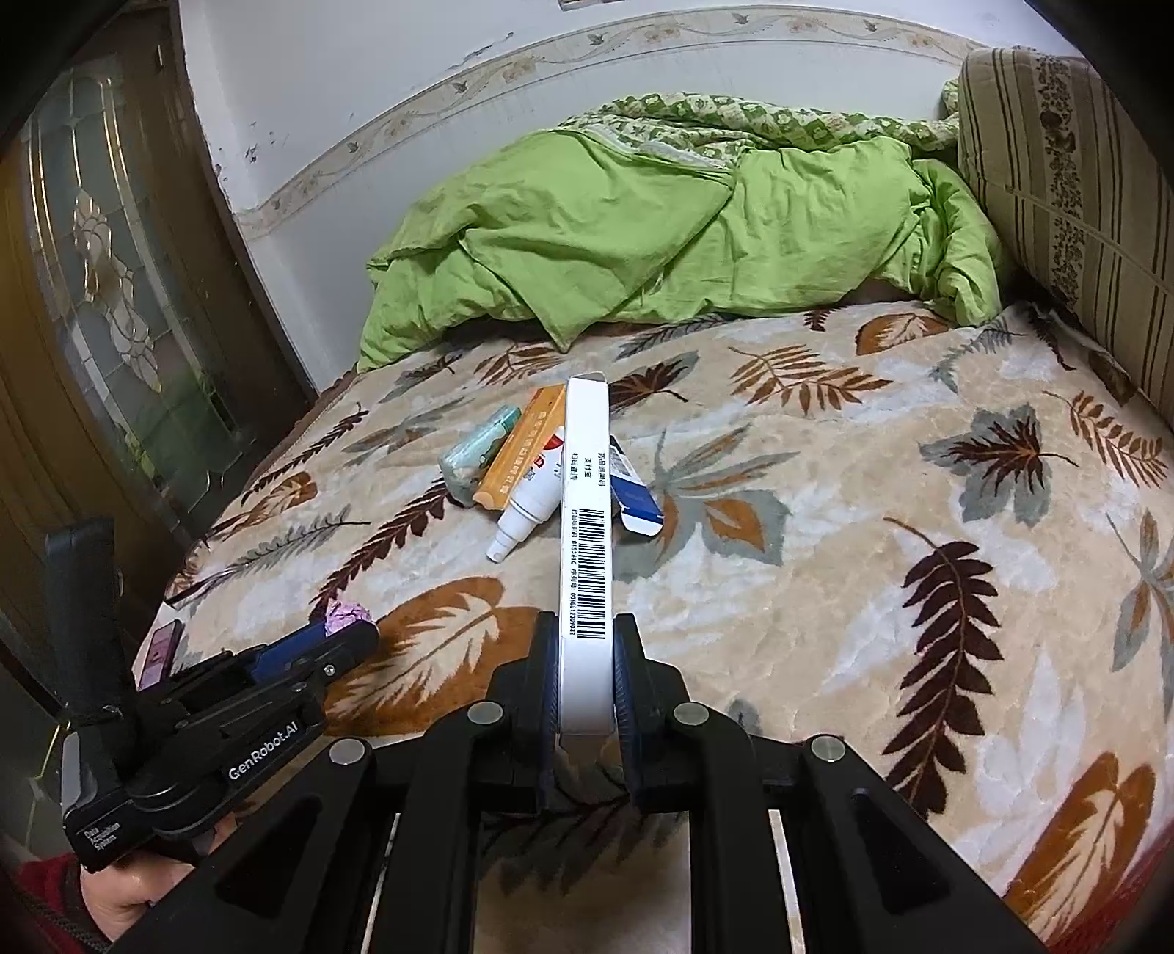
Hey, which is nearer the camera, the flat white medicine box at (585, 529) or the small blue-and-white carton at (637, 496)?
The flat white medicine box
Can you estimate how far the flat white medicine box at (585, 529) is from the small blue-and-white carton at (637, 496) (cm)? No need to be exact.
16 cm
